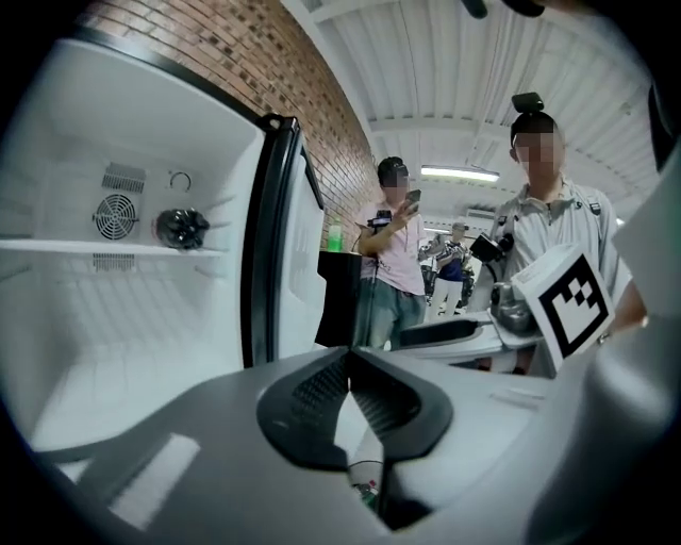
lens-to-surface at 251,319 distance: 20.9 centimetres
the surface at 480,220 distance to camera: 337.6 centimetres
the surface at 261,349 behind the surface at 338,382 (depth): 11.9 centimetres
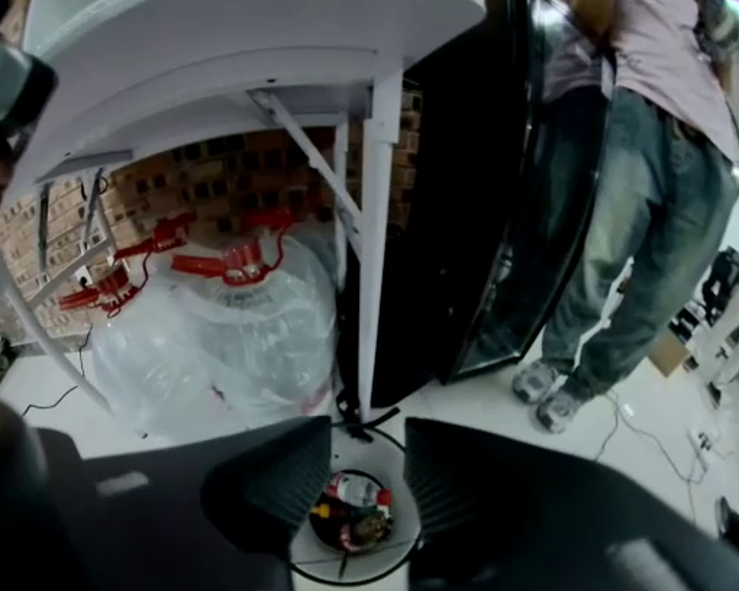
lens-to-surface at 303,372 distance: 32.6 centimetres
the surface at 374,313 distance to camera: 33.7 centimetres
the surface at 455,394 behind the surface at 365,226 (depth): 36.4 centimetres
